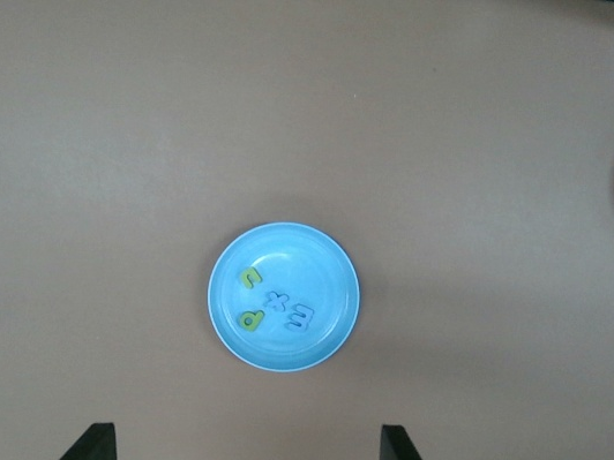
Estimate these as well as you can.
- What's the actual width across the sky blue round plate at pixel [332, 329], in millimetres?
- about 200 mm
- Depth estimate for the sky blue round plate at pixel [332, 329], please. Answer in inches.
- about 24 in
